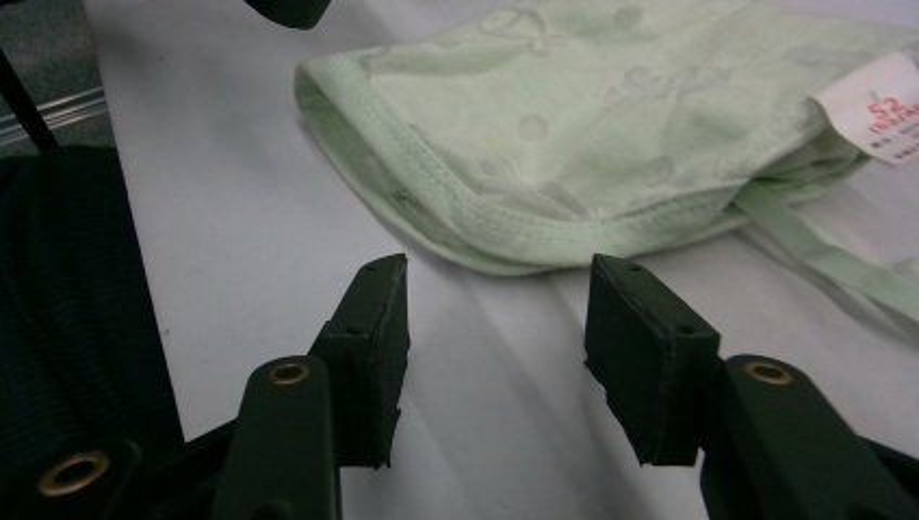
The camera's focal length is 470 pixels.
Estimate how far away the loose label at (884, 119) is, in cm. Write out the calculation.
True span ≈ 2.2 cm
Edges: (859, 68), (905, 159)
Span in pixels = √((905 - 859)² + (159 - 68)²) = 102 px
Distance = focal length · true span / span in pixels = 470 · 2.2 / 102 = 10.1 cm
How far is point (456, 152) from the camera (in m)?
0.107
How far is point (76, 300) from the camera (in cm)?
20.1
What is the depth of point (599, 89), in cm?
12.1
